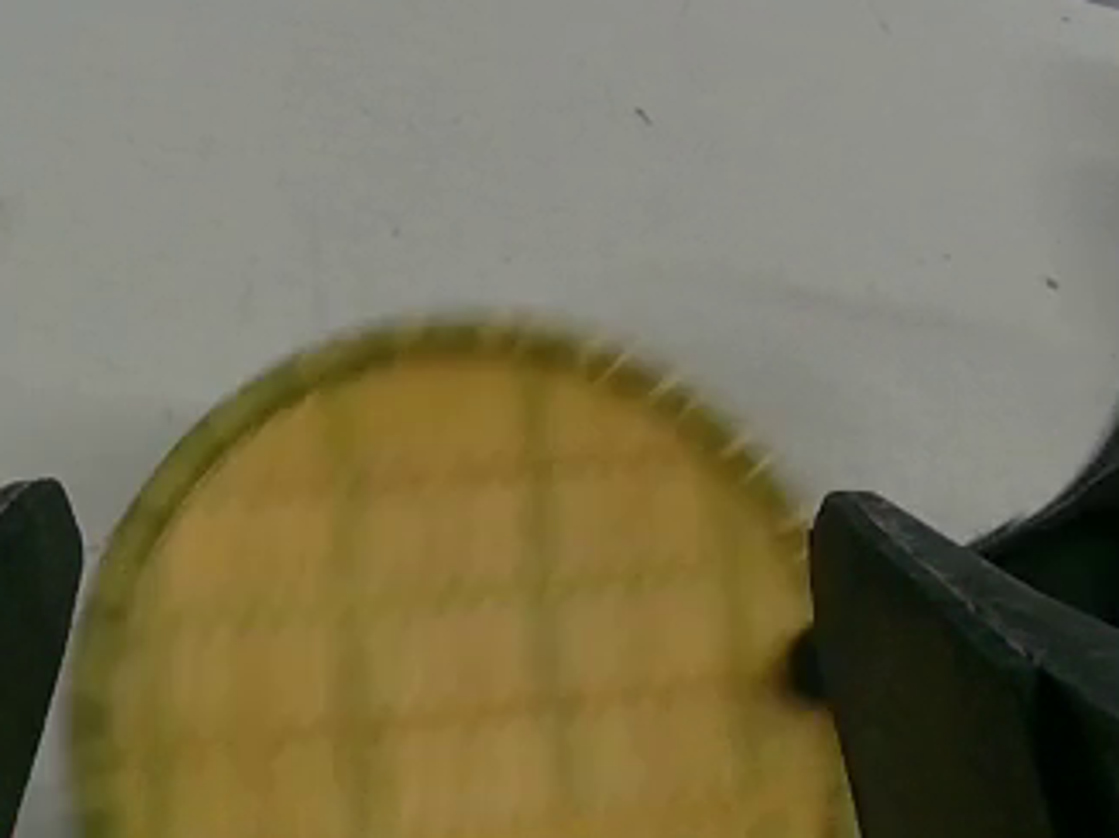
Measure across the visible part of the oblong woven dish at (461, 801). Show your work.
Actual size ≈ 15.8 cm
Edge pixels: (80, 801), (782, 690)
Apparent size = √((782 - 80)² + (801 - 690)²) = 711 px
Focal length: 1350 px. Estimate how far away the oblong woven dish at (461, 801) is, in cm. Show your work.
Depth = focal length × actual size / apparent size = 1350 × 15.8 / 711 = 30.0 cm
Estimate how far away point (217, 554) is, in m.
0.300
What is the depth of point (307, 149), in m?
0.517
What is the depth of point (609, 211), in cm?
54.9
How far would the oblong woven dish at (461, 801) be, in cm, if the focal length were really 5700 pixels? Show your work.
Depth = focal length × actual size / apparent size = 5700 × 15.8 / 711 = 126.7 cm
